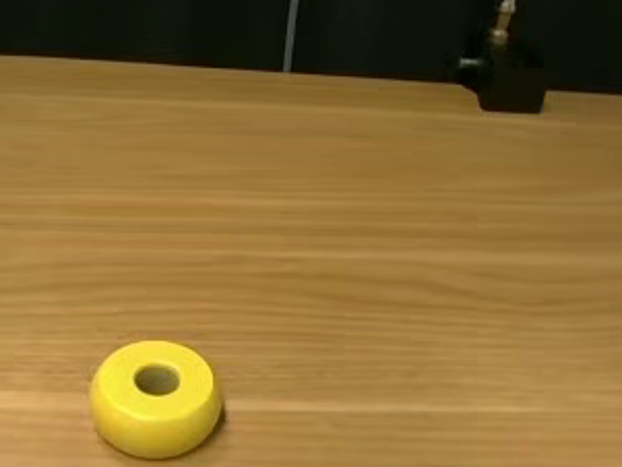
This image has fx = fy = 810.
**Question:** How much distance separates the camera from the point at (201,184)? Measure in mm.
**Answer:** That's 457 mm.

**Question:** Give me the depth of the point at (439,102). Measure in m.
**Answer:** Its depth is about 0.611 m.

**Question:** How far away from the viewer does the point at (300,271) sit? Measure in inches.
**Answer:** About 15.7 in from the camera.

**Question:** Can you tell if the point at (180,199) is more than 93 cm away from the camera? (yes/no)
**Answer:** no

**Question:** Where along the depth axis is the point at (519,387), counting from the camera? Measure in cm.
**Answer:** Looks like 35.1 cm.

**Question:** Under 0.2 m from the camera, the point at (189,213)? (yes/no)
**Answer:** no

